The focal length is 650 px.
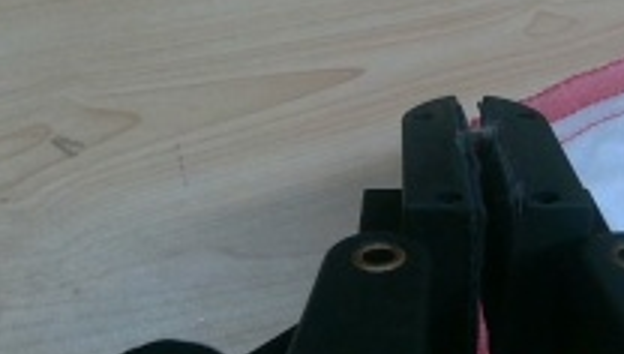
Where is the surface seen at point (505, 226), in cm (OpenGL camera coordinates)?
(2.5, -0.6, -8.1)

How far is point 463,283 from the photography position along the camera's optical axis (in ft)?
0.265

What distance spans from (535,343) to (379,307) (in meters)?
0.026

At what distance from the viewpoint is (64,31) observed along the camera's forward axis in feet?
0.745

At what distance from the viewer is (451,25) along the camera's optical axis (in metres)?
0.227

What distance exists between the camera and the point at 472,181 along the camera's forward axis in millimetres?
88

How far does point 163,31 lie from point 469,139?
152 millimetres

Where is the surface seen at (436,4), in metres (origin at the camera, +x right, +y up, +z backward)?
(0.046, 0.063, -0.232)

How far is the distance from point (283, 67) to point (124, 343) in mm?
97

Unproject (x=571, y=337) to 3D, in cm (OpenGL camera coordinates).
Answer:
(3.1, -1.9, -7.6)

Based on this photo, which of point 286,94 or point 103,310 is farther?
point 286,94

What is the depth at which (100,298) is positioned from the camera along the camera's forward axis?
0.183 metres

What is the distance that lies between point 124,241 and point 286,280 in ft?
0.152

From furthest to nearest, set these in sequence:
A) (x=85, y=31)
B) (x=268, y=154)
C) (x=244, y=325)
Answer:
1. (x=85, y=31)
2. (x=268, y=154)
3. (x=244, y=325)

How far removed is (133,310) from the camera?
18.1 centimetres

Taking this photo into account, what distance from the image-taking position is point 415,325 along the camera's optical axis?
6.3cm

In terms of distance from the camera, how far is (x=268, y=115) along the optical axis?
210 mm

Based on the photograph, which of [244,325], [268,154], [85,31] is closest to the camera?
[244,325]

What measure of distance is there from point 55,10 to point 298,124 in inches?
3.71

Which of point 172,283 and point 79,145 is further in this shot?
point 79,145

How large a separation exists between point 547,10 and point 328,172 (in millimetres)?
107

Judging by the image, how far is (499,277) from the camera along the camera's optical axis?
0.082 m
